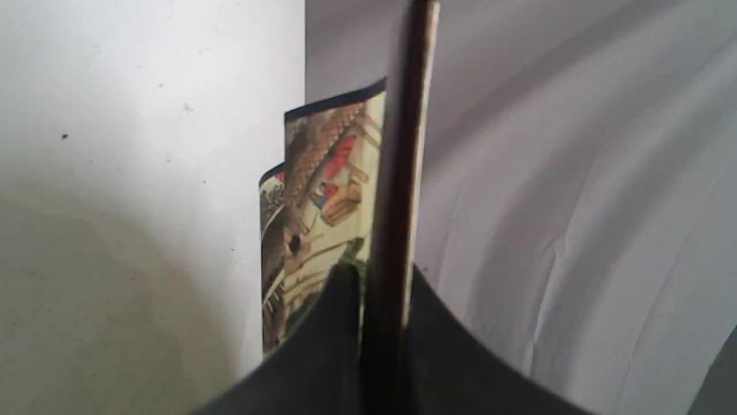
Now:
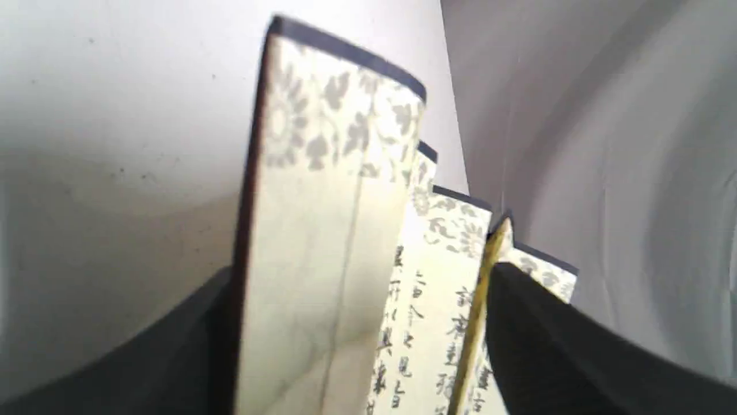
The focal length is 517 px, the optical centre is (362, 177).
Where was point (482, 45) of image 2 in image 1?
[368, 79]
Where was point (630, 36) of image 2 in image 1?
[493, 104]
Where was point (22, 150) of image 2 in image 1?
out of view
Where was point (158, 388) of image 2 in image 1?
on the gripper
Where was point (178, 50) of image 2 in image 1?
out of view
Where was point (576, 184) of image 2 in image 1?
[425, 224]
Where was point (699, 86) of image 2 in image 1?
[539, 160]
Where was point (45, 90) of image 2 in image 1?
out of view
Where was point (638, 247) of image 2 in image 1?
[467, 292]
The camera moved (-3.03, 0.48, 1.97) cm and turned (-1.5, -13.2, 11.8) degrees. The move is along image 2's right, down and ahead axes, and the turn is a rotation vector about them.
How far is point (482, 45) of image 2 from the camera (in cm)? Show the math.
In image 1: (368, 79)
Lens distortion: small
Corrected for the turn = (368, 79) rotated by (1.5, 13.2, -11.8) degrees = (466, 51)
Disparity in x = 466 - 482 = -16 px
Pixels from centre = 466 - 362 = 104 px
Depth = (focal length × move right - pixels from centre × move ahead) / disparity = (517 × (-3.03) - 104 × 1.97) / (-16) = (-1566.51 - 204.88) / (-16) = -1771.39 / (-16) = 110.7 cm
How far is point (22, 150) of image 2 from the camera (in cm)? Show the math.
In image 1: out of view, so can't triangulate
Depth by eye ≈ 9.7 cm
